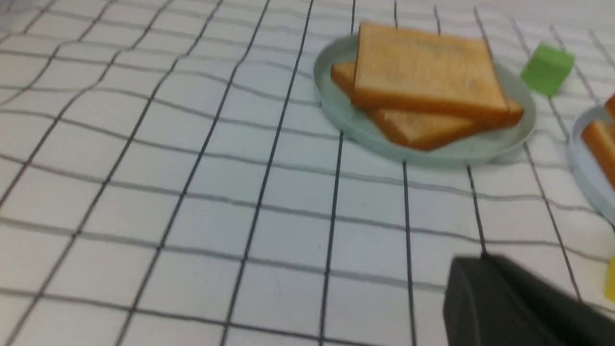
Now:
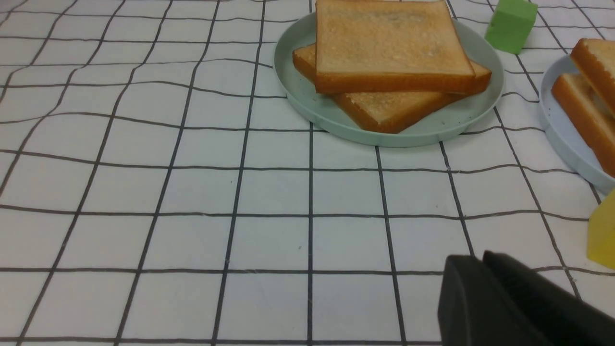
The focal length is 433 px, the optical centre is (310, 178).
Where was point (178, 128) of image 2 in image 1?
[213, 118]
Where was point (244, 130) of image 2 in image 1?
[275, 130]
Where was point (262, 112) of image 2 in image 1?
[295, 115]
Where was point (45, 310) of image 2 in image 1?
[63, 270]
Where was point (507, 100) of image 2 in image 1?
[537, 137]
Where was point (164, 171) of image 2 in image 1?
[194, 156]
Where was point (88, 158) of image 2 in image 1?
[123, 134]
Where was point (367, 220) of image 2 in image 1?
[388, 230]
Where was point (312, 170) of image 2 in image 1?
[338, 175]
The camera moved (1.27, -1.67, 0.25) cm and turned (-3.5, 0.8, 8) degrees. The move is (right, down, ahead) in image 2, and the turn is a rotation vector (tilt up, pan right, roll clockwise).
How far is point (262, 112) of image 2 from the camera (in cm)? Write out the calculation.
Same point in image 1: (295, 115)
Lens distortion: small
With the camera's turn undone = (295, 115) rotated by (3.5, -0.8, -8) degrees = (278, 91)
Disparity in y = 91 - 112 = -21 px
Pixels from centre = 91 - 178 = -87 px
Depth = (focal length * move down - pixels from centre * move ahead) / disparity = (433 * (-1.67) - (-87) * 0.25) / (-21) = (-723.11 - (-21.75)) / (-21) = -701.36 / (-21) = 33.4 cm
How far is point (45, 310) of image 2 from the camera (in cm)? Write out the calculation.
Same point in image 1: (63, 270)
Lens distortion: small
With the camera's turn undone = (63, 270) rotated by (3.5, -0.8, -8) degrees = (72, 277)
Disparity in y = 277 - 310 = -33 px
Pixels from centre = 277 - 178 = 99 px
Depth = (focal length * move down - pixels from centre * move ahead) / disparity = (433 * (-1.67) - 99 * 0.25) / (-33) = (-723.11 - 24.75) / (-33) = -747.86 / (-33) = 22.7 cm
